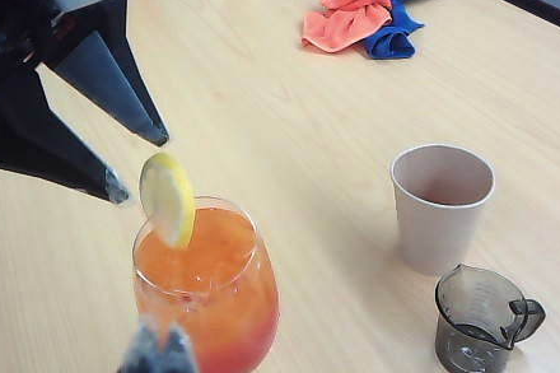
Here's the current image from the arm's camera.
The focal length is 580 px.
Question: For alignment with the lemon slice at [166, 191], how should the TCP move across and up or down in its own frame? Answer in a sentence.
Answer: Move 2.2 cm left and 11.1 cm down.

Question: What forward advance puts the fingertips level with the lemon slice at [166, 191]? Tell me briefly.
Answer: 17.7 cm.

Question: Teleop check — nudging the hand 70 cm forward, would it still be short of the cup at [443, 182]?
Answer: No

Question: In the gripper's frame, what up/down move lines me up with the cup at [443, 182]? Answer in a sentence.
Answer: Move 22.3 cm down.

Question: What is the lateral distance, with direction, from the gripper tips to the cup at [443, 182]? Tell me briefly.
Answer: About 19.4 cm right, I think.

